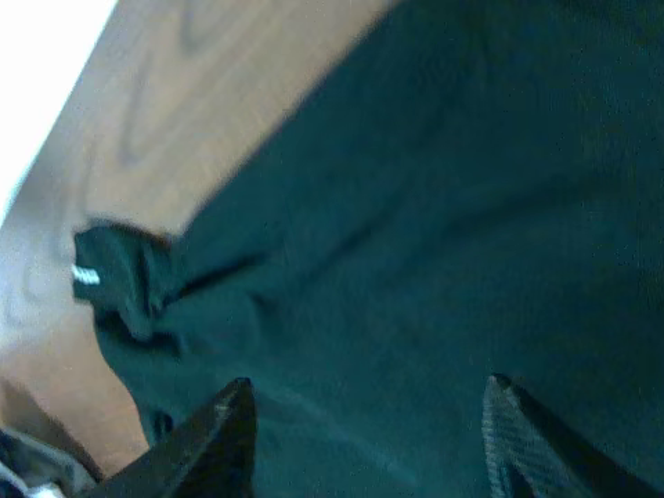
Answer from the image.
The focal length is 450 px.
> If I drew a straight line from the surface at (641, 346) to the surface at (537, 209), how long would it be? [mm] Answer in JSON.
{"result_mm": 89}
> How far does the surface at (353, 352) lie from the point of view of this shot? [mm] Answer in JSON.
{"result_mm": 324}
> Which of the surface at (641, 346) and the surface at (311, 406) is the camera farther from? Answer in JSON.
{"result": "surface at (311, 406)"}
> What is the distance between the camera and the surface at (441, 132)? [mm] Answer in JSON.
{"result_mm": 260}
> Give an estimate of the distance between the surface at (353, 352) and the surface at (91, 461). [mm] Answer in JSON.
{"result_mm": 484}
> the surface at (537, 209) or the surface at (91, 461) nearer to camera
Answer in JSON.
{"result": "surface at (537, 209)"}
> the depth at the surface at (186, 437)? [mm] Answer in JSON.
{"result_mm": 72}
